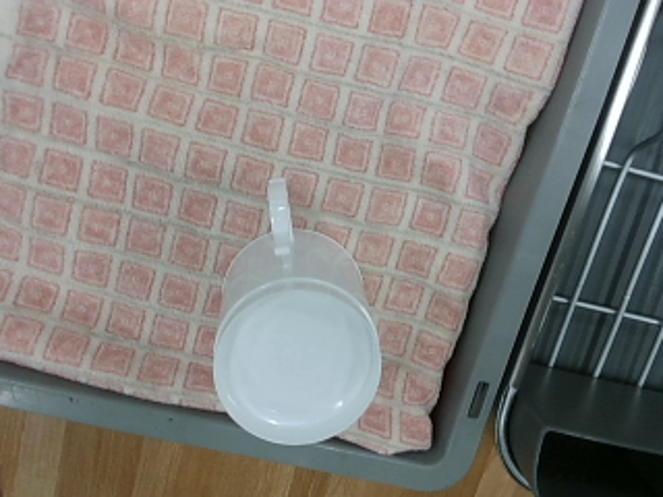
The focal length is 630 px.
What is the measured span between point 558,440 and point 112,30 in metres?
0.33

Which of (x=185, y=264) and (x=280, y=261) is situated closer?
(x=280, y=261)

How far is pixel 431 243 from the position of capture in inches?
12.29

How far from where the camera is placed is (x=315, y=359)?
0.25 m

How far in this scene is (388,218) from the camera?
1.020ft

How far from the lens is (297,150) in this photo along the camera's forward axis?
0.30 m

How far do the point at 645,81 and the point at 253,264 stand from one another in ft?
0.82

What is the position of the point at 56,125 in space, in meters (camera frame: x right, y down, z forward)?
(-0.134, -0.058, 0.301)

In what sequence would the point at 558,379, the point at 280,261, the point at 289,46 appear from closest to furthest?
the point at 280,261 → the point at 289,46 → the point at 558,379

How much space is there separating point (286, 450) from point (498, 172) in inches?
6.81

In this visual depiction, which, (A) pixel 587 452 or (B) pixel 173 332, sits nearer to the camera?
(B) pixel 173 332

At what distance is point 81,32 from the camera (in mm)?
292

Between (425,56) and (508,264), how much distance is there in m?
0.10

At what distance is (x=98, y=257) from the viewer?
12.37 inches

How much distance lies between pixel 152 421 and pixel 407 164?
176mm

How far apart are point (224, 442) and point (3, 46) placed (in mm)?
213

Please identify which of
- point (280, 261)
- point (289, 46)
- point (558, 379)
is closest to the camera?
point (280, 261)

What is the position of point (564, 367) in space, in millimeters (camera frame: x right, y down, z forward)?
(139, 76, 400)

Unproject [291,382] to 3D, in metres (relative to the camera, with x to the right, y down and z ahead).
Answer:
(-0.020, 0.053, 0.251)

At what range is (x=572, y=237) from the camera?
0.30 metres

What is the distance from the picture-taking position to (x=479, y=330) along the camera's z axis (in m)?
0.31

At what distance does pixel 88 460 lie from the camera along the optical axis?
44.5cm

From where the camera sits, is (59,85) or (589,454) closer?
(59,85)
